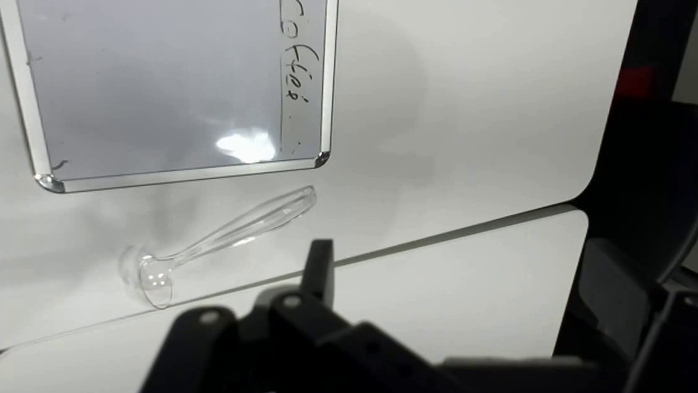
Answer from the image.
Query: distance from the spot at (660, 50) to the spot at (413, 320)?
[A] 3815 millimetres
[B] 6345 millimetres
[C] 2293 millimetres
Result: C
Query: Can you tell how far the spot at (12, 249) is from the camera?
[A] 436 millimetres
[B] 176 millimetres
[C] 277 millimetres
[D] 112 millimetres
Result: A
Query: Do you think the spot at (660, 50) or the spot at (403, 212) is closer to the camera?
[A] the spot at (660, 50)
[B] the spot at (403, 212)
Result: B
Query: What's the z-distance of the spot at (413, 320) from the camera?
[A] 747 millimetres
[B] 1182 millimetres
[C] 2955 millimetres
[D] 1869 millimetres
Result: A
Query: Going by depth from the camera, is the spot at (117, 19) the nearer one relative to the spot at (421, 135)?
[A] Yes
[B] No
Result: A
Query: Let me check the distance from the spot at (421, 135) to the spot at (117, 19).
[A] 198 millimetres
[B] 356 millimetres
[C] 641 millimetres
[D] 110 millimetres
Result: B
